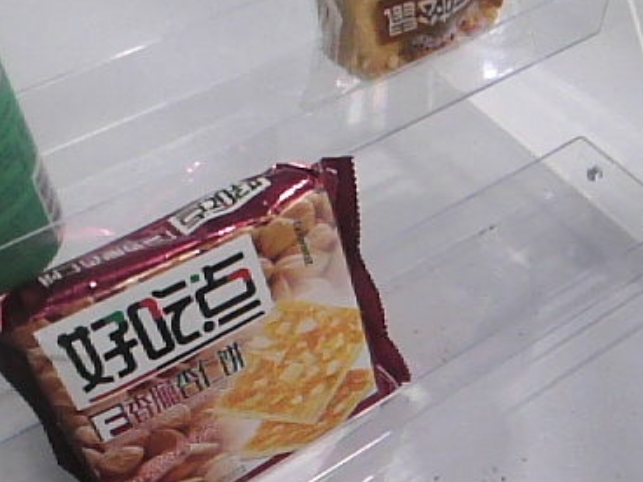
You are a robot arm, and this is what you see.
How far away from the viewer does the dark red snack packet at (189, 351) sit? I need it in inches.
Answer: around 12.3 inches
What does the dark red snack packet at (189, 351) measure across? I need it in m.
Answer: around 0.137 meters
